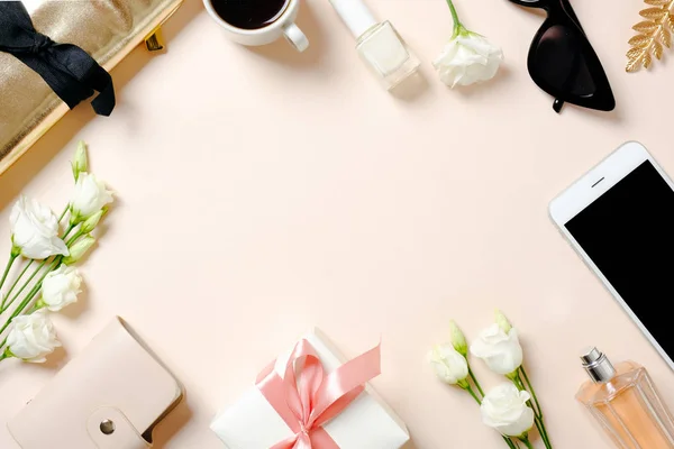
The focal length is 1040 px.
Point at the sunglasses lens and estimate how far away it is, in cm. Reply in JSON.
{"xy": [564, 61], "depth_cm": 67.3}
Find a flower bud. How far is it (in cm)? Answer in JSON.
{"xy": [448, 365], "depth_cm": 65.2}
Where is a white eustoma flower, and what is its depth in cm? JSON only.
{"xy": [467, 60], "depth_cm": 64.2}
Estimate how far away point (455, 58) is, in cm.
64.7
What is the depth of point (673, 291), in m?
0.667
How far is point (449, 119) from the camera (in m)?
0.679
